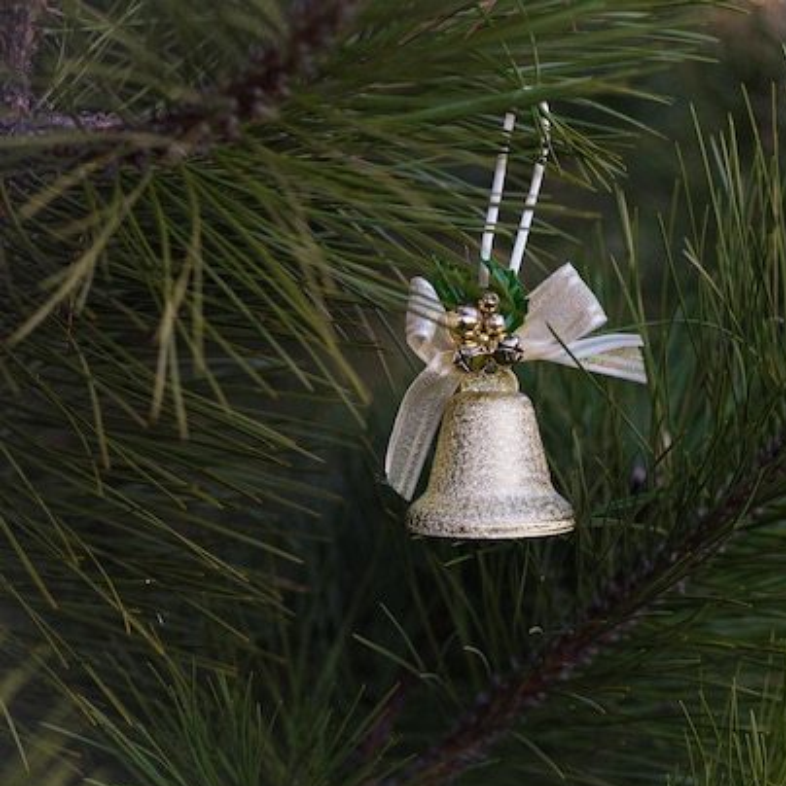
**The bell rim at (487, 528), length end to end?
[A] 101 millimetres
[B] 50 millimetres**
[B]

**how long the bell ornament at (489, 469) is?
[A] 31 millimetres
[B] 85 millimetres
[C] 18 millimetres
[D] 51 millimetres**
[D]

